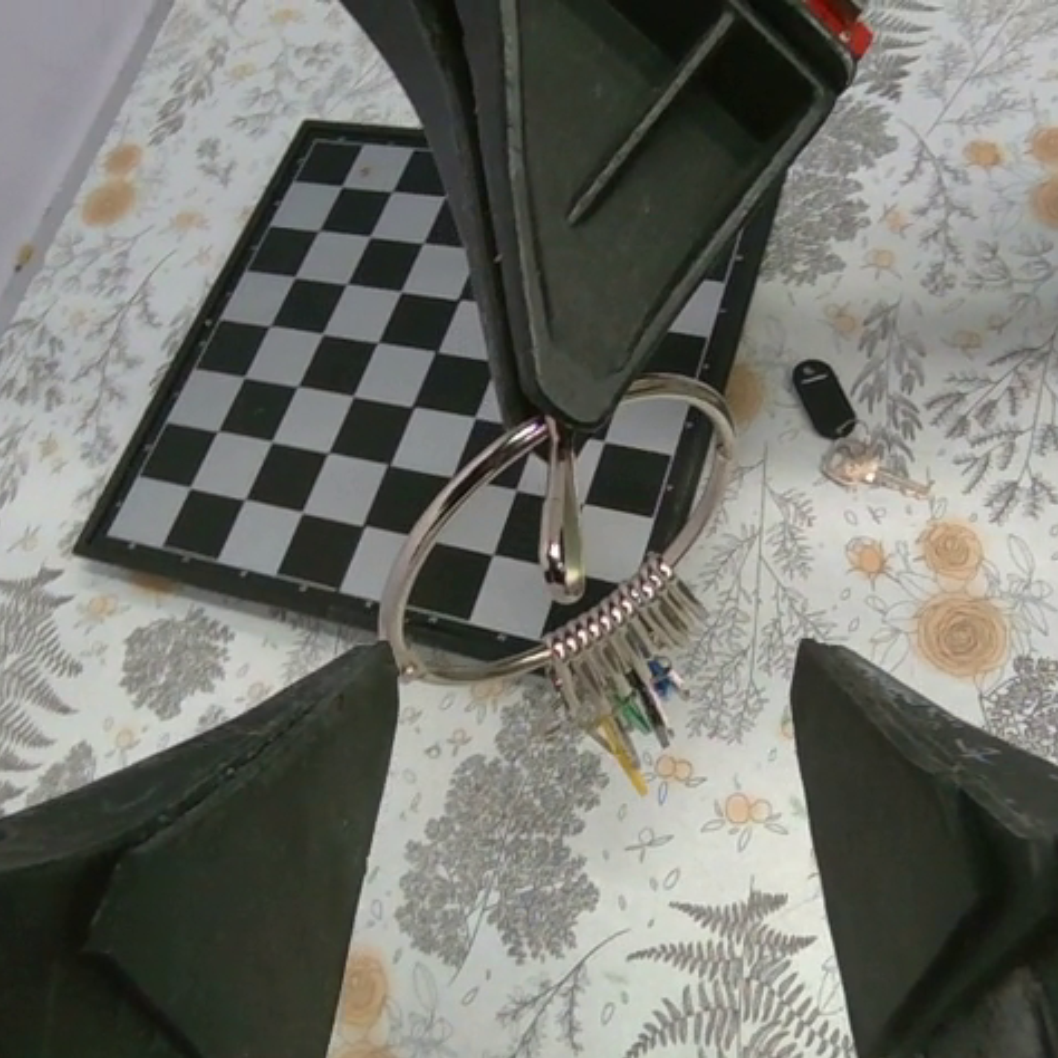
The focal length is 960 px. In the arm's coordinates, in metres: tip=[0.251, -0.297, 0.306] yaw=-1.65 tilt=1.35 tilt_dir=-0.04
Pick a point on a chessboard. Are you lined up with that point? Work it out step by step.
Chessboard: at (322, 411)
Going straight down, the gripper lands at: (714, 900)
Offset right in the image ≈ -0.195 m
Offset up in the image ≈ 0.250 m
Image right, in the arm's axes = (cos(yaw), sin(yaw)) = (cos(-1.65), sin(-1.65)) = (-0.079, -0.997)
Image up, in the arm's axes = (-sin(yaw), cos(yaw)) = (0.997, -0.079)
Move = offset right · image right + offset up · image up = -0.195 · (-0.079, -0.997) + 0.250 · (0.997, -0.079) = (0.265, 0.175) m
New position = tip + move = (0.251, -0.297) + (0.265, 0.175) = (0.516, -0.122) m
Distance to move = √(0.265² + 0.175²) = 0.318 m
Lined up (within 0.02 m)? 0.318 ≥ 0.02, so no
